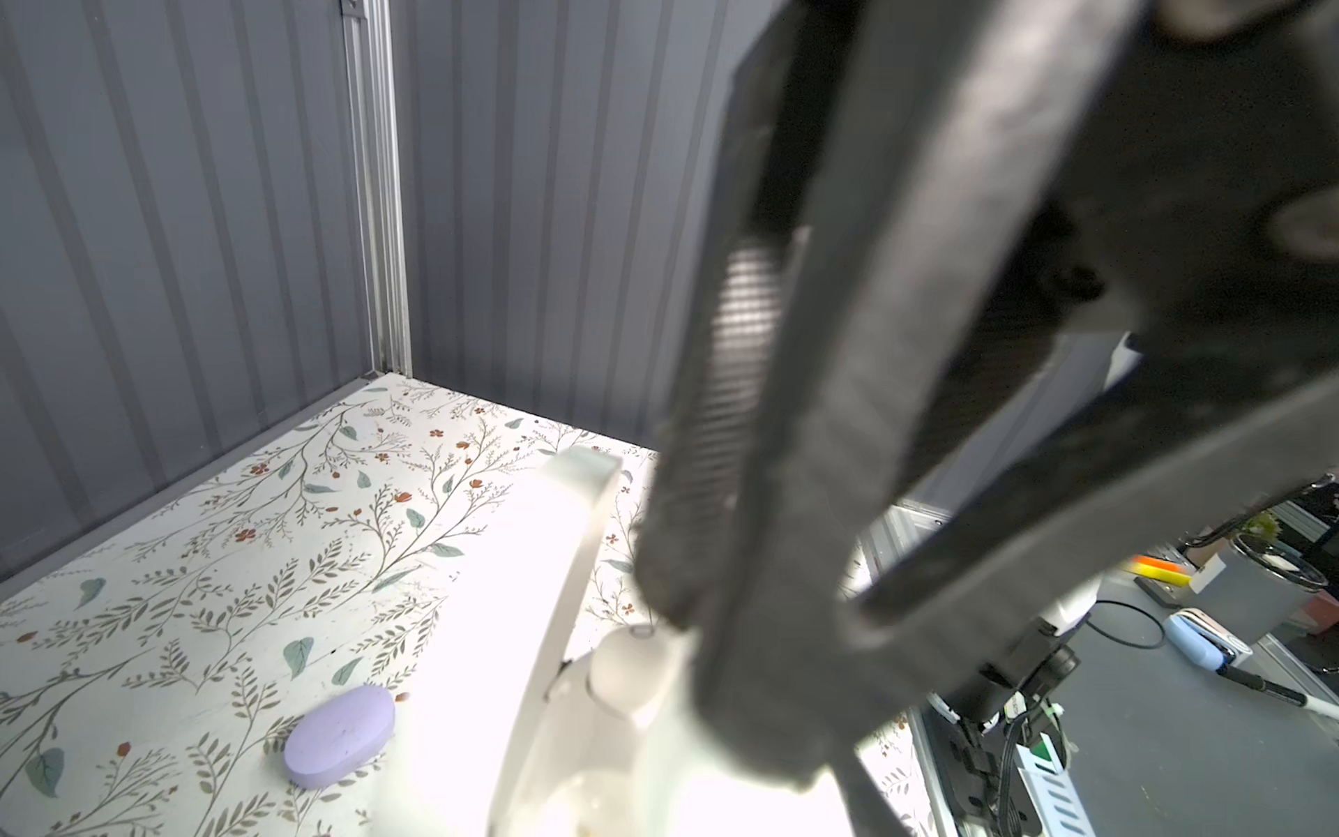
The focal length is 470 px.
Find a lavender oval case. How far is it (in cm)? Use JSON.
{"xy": [341, 734], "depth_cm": 30.0}
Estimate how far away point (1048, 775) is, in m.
0.408
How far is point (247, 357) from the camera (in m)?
0.519
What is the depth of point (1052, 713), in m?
0.456
